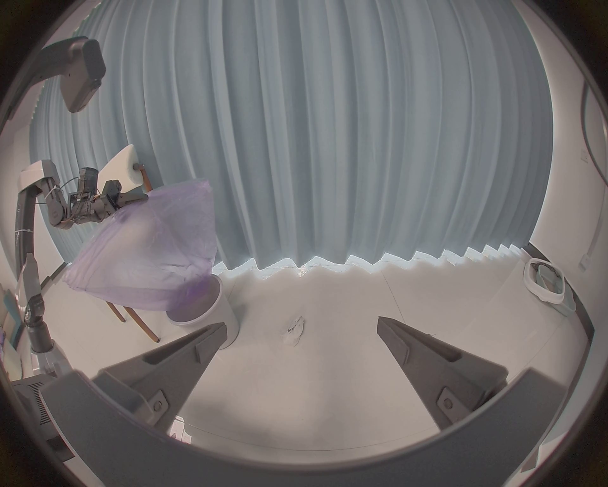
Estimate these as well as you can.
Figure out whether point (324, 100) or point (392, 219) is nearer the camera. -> Point (324, 100).
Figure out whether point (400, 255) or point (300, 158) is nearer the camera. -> Point (300, 158).
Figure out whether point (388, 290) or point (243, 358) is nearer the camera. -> Point (243, 358).
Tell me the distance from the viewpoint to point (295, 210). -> 722mm.
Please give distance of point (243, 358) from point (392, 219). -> 863mm.
